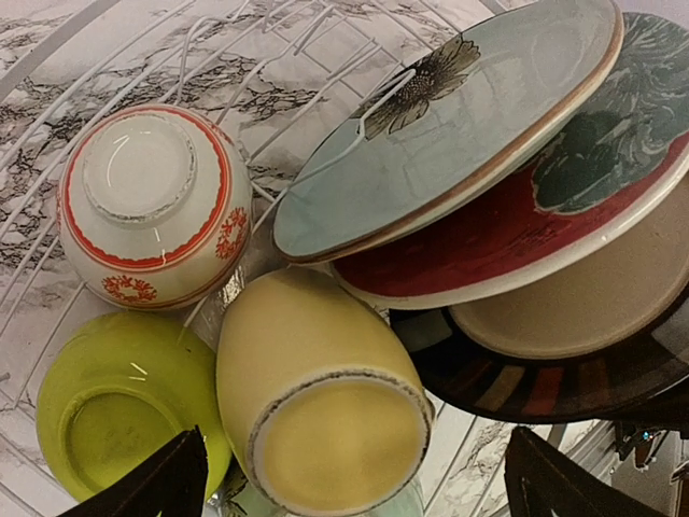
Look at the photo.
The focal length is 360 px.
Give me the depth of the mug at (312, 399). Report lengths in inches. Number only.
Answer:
3.5
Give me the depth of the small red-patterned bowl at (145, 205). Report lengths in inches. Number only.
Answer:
4.9
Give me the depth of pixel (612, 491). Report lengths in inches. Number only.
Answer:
2.1
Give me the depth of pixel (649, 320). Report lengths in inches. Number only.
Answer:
4.2
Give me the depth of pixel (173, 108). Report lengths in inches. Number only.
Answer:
6.0
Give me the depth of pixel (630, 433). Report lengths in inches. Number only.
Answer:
13.7
